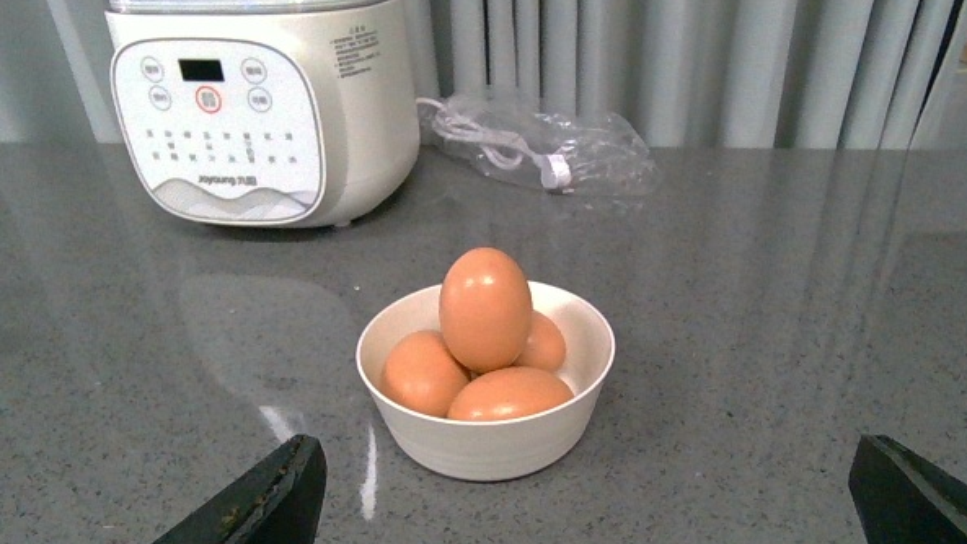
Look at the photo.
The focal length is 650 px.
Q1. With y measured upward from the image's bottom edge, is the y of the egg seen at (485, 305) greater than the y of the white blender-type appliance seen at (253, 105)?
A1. no

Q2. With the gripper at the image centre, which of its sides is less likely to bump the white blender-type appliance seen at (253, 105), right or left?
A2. right

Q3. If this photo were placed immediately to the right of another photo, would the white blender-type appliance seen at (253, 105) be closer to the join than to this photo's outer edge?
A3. yes

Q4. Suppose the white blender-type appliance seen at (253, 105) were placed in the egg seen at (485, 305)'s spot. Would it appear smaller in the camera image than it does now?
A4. no

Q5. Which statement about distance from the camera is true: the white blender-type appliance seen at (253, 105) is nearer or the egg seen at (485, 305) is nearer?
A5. the egg is nearer

